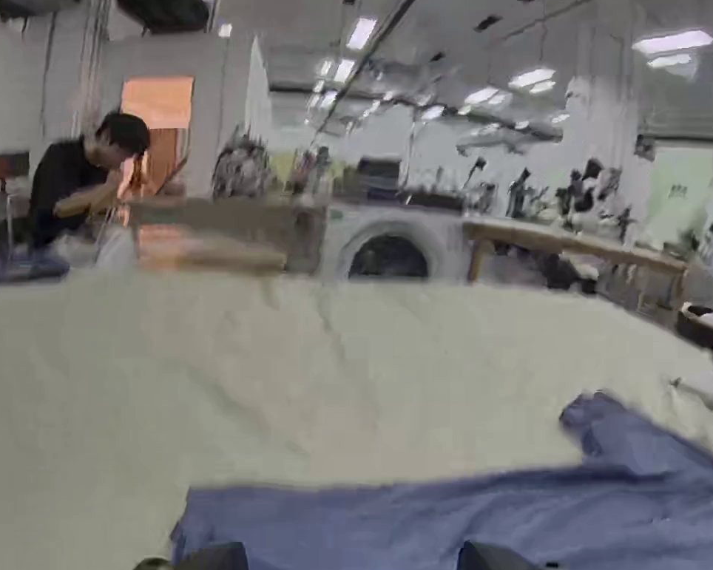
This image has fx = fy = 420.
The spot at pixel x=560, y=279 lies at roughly 4.4 m from the camera.
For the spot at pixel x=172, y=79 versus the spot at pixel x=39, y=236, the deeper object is the spot at pixel x=172, y=79.
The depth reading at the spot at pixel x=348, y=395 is 0.5 m.
